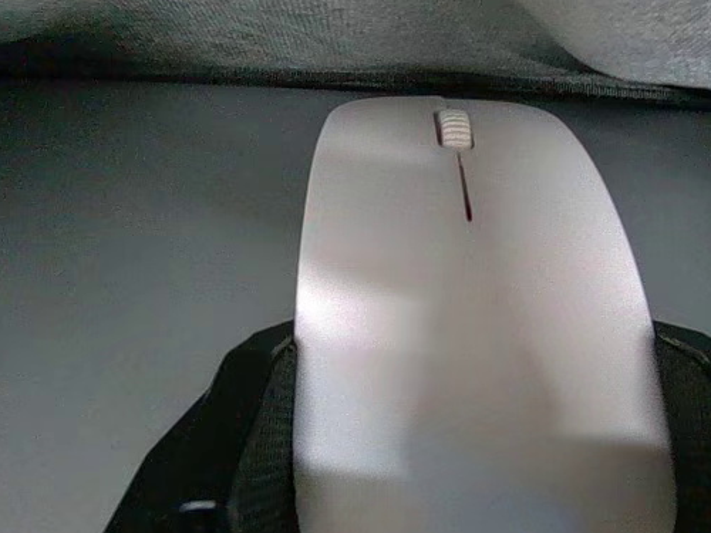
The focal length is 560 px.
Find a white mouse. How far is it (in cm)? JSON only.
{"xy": [485, 476], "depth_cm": 7.7}
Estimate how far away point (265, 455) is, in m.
0.07
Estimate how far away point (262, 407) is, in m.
0.07
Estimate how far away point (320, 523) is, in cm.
7.4
